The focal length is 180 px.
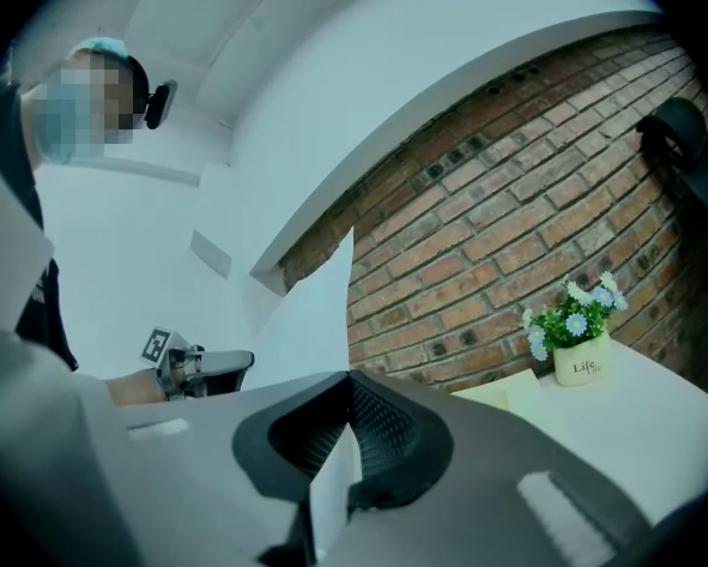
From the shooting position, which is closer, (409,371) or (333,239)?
(409,371)

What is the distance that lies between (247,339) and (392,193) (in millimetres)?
711

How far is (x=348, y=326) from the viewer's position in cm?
60.5

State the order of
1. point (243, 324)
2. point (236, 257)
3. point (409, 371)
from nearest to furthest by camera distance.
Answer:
point (409, 371)
point (243, 324)
point (236, 257)

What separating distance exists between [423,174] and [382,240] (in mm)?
218

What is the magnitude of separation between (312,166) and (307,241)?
299mm

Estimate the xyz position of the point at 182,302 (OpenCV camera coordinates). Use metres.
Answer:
(-0.702, 0.080, 0.575)

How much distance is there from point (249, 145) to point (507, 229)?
4.118 ft

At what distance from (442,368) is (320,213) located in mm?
587

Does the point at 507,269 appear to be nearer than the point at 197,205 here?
Yes

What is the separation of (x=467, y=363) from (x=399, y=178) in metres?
0.527

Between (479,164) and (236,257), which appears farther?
(236,257)

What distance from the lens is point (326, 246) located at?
2.116ft

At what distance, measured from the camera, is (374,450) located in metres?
0.073

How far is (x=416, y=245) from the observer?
1.497 ft

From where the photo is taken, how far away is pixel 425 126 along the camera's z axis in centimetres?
41.6

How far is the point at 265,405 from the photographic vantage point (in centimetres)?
6.0

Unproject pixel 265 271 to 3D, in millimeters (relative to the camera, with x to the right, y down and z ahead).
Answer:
(-399, -54, 765)

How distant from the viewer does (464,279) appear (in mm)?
387

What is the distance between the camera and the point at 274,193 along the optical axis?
596mm

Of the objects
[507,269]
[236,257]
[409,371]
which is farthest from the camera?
[236,257]

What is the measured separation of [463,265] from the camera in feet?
1.276

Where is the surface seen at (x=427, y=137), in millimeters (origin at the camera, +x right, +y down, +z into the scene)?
(212, -420, 419)
